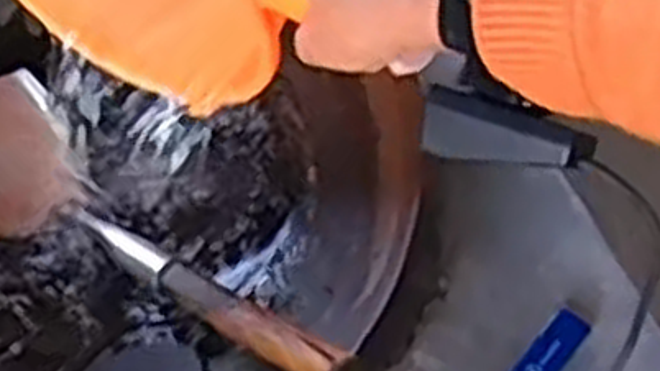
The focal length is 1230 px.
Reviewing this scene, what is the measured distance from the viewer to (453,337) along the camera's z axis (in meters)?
0.735

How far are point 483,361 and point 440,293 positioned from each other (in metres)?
0.050

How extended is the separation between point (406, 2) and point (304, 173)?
28.0cm

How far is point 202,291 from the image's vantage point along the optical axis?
0.698 metres

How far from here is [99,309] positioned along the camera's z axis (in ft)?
2.556

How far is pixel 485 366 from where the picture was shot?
0.725m

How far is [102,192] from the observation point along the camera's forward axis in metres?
0.815

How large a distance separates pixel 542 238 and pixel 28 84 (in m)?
0.356

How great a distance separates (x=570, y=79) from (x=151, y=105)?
0.393 metres

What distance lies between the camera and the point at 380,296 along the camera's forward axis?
2.205 ft

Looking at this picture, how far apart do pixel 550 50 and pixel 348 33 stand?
110 millimetres

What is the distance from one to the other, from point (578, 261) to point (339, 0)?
296mm

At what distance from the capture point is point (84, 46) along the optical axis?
0.774m

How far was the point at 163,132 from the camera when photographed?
2.590 ft

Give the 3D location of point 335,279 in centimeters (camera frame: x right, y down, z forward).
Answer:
(0.3, 5.5, 70.8)

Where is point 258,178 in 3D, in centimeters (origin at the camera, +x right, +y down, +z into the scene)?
(-4.5, -0.5, 78.0)

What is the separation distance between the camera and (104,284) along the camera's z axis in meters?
0.788

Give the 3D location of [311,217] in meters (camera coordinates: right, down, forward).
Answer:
(-0.011, 0.020, 0.748)
